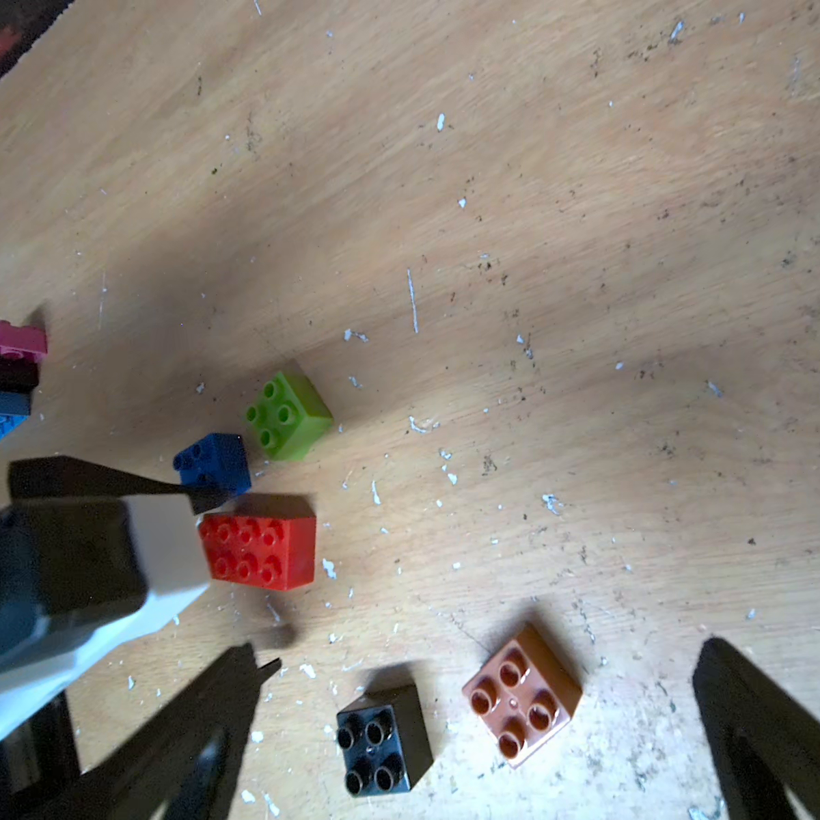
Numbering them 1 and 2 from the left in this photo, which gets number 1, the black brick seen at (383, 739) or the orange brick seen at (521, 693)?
the black brick

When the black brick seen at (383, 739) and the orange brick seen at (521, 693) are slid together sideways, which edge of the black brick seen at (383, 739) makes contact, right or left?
right

